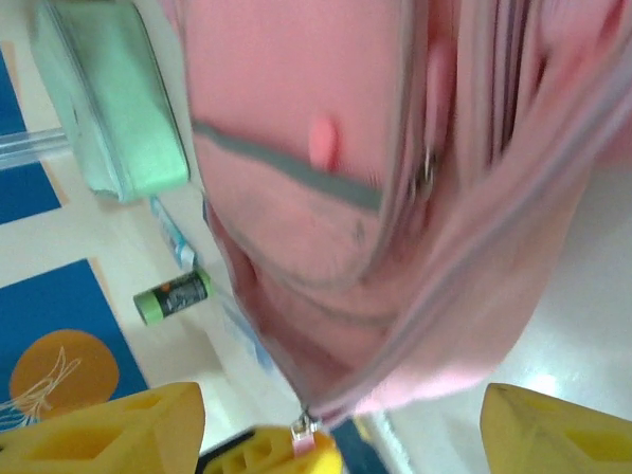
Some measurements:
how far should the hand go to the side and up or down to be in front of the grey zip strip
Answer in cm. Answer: right: 0.8, up: 2.1
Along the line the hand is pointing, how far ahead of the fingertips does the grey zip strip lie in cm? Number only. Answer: 8.3
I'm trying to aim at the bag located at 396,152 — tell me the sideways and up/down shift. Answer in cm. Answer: right: 1.8, up: 4.0
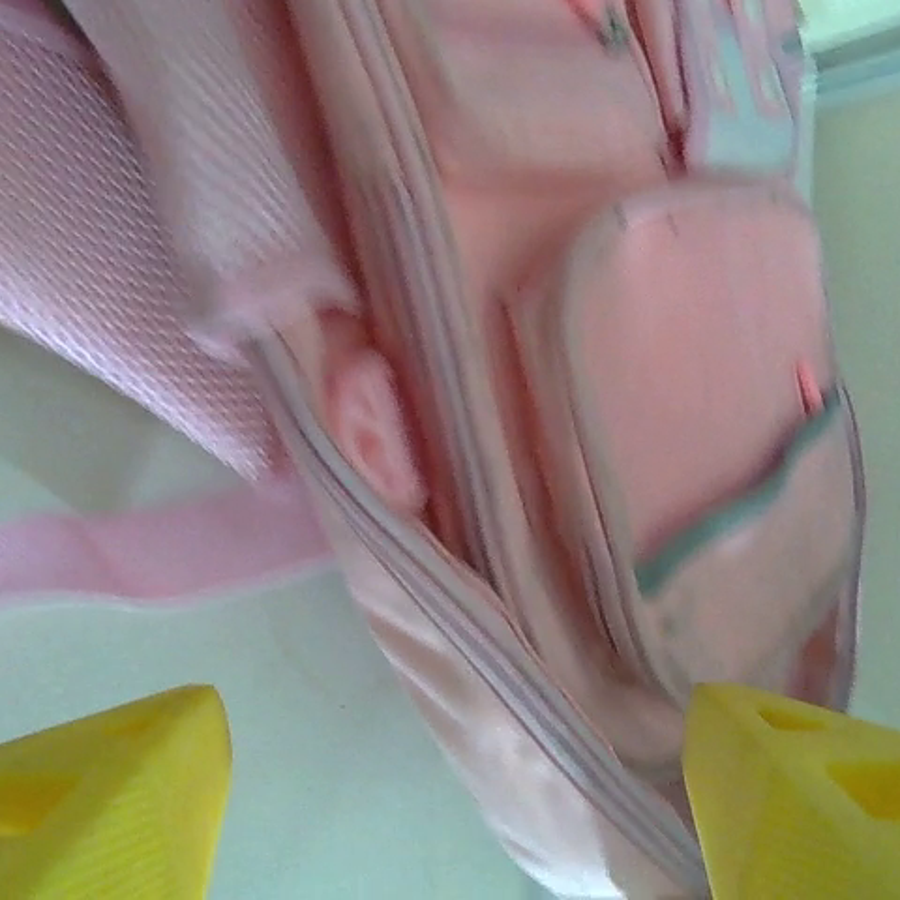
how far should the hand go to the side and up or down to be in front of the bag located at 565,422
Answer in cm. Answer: right: 2.6, up: 0.2
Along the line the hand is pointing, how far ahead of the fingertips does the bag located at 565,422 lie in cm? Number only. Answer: 9.0
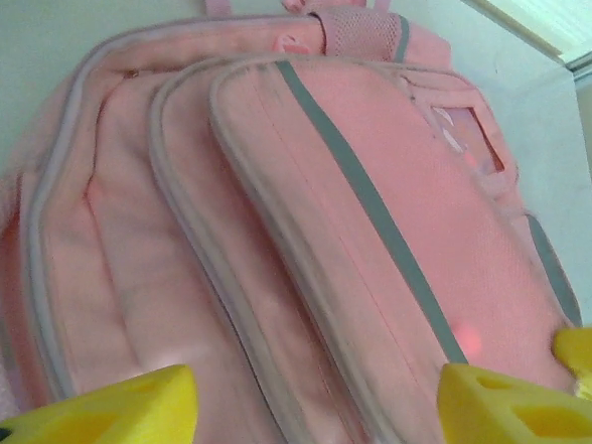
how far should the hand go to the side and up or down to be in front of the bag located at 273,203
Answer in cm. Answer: left: 1.6, up: 1.8
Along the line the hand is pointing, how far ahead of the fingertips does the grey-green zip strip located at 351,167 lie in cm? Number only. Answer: 11.2
